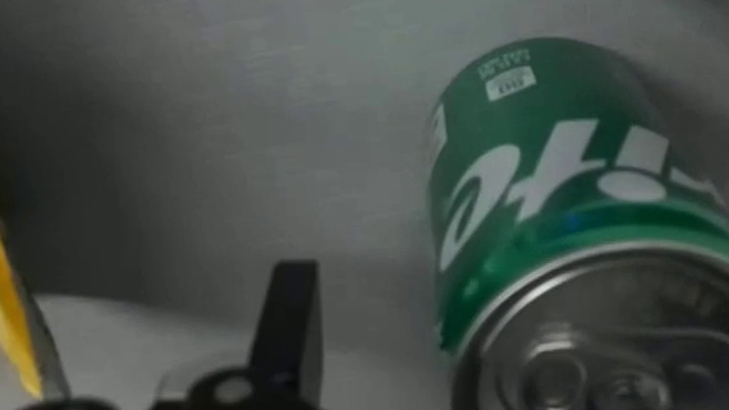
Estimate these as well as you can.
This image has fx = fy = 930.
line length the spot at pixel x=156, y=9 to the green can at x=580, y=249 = 13.1 centimetres
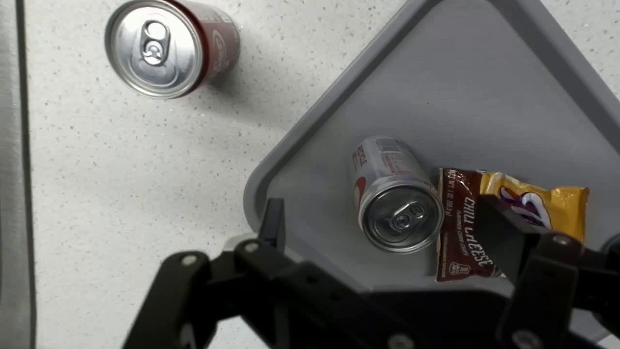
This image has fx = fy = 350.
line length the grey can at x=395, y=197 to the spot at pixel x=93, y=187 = 29.1 centimetres
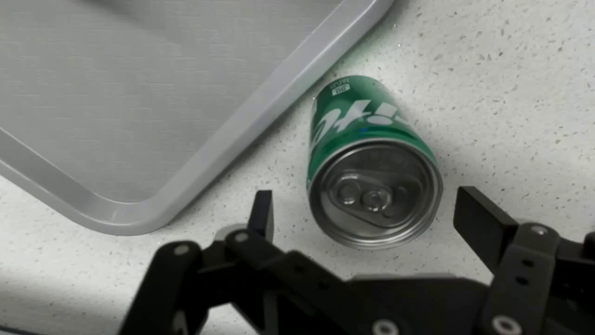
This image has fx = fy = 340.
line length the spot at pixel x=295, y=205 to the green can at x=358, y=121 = 13.5 centimetres
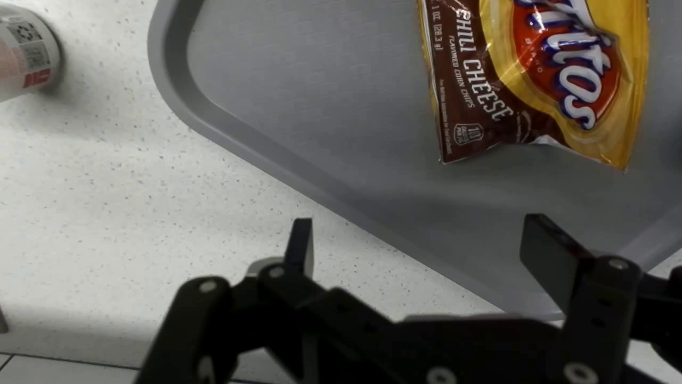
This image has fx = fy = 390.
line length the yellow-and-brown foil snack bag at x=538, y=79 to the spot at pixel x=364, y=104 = 11.3 centimetres
